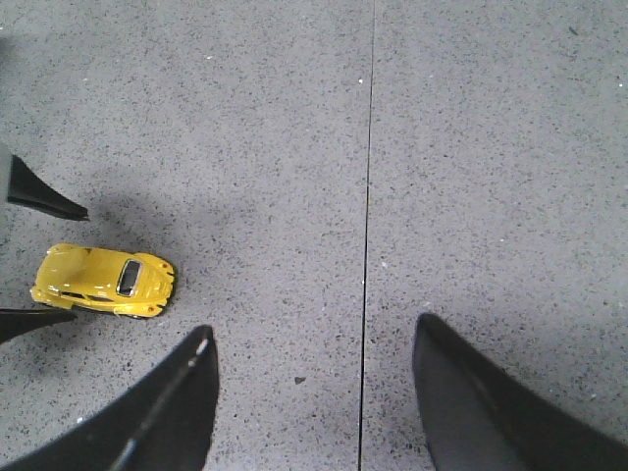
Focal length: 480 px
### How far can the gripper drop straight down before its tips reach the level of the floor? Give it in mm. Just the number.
215

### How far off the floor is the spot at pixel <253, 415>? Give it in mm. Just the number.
0

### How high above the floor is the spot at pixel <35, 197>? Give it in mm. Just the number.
88

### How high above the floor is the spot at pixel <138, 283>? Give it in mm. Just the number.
28

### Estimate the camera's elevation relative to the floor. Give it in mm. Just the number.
333

